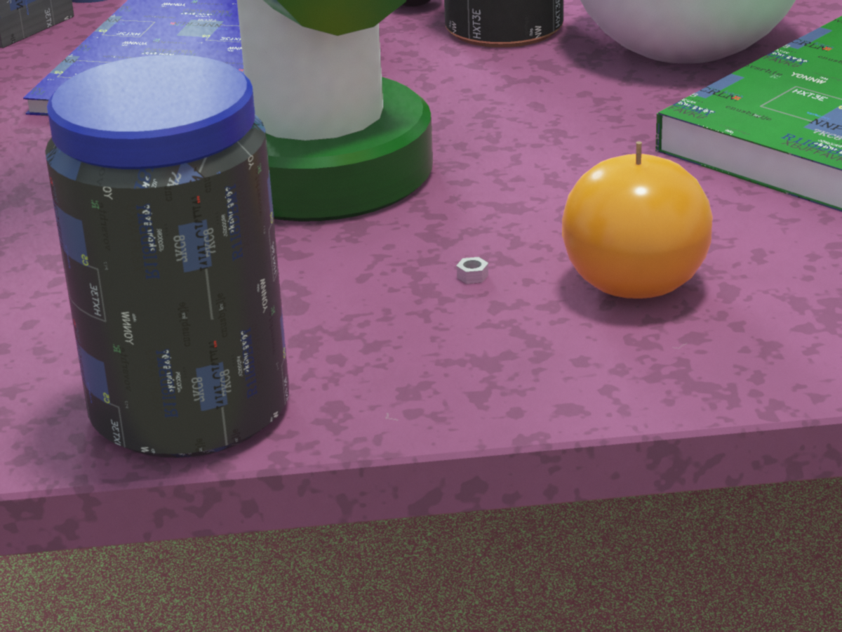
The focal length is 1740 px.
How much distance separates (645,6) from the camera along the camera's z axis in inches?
38.42

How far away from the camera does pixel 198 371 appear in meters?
0.669

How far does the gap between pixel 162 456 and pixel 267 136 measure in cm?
23.5

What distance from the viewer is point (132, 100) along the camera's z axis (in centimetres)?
64.6

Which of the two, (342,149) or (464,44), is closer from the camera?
(342,149)

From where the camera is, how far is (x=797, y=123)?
89.2 centimetres

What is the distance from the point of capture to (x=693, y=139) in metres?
0.904

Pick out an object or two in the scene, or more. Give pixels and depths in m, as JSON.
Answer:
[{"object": "jar", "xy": [169, 253], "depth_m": 0.641}]

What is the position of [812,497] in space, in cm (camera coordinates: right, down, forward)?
(44.0, 20.4, 195.6)

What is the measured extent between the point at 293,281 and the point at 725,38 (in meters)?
0.324

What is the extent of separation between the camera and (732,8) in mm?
971

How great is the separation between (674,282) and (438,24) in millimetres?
384

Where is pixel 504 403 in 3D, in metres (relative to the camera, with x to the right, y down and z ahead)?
(0.034, 0.036, 0.719)

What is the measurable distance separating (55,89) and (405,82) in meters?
0.202

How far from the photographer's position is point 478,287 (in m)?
0.804

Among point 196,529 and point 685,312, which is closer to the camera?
point 196,529

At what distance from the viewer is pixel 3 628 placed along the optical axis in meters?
1.816

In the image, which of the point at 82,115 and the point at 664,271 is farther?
the point at 664,271
